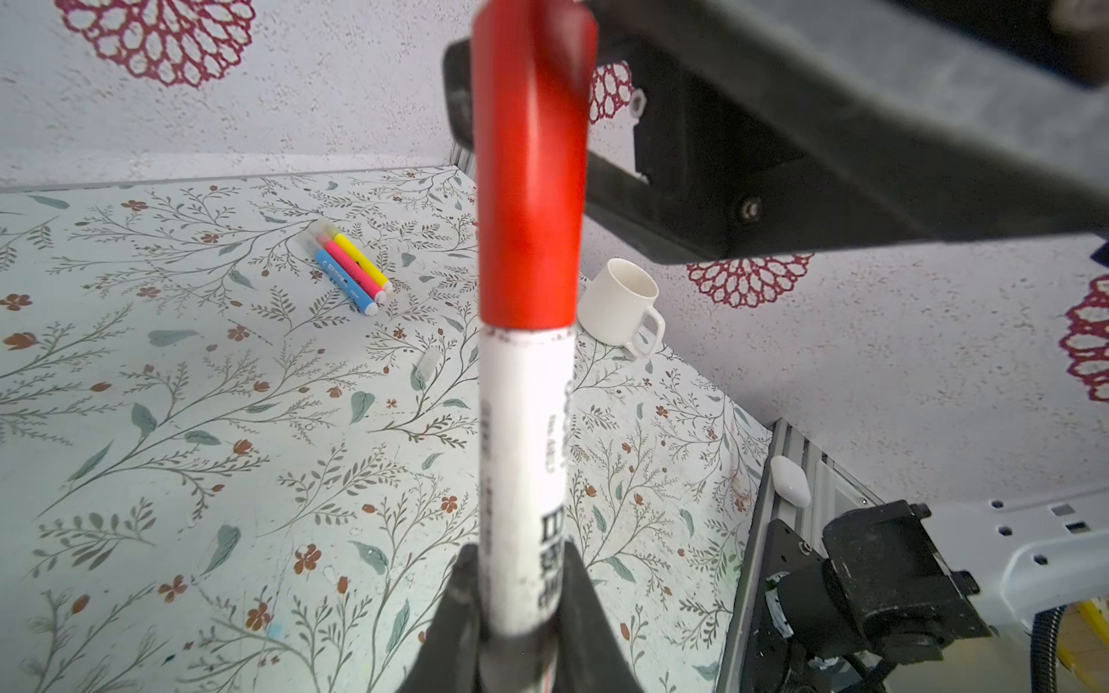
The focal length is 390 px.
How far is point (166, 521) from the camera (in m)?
0.25
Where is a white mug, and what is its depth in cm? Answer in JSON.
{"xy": [618, 299], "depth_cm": 51.3}
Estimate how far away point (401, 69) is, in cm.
61.4
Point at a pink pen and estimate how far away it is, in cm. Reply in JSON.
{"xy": [317, 232], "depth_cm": 46.2}
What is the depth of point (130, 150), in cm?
43.5
